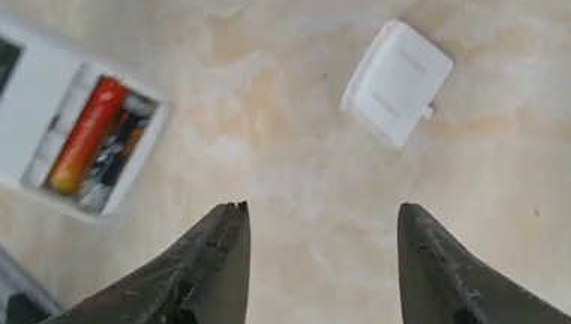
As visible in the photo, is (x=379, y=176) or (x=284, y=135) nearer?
(x=379, y=176)

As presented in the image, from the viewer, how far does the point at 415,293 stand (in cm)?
10.7

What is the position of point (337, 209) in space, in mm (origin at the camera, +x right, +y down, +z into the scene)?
(26, 23, 314)

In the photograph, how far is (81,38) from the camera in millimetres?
446

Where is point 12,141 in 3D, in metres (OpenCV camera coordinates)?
(-0.088, -0.007, 0.217)

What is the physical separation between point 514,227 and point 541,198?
0.017 meters

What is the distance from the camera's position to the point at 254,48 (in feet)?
1.111

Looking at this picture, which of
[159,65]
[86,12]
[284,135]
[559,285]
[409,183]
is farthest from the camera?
[86,12]

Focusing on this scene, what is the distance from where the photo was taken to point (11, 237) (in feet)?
1.798

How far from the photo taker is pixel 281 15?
1.060 feet

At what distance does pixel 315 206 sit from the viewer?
324 mm

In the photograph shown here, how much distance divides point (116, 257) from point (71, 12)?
0.169 m

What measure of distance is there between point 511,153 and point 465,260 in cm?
16.0

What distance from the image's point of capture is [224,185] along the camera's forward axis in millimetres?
367

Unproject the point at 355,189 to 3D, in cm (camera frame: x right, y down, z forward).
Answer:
(3.4, 1.3, 30.5)

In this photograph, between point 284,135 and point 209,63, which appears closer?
point 284,135

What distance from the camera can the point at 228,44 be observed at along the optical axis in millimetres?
351

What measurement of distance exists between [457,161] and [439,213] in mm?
25

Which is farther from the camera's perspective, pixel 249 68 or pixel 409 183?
pixel 249 68

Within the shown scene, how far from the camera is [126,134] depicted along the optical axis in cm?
22.6

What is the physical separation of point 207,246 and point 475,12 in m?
0.183

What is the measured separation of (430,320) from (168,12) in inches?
12.73

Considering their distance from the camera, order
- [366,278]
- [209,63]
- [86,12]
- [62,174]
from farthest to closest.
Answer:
[86,12]
[209,63]
[366,278]
[62,174]
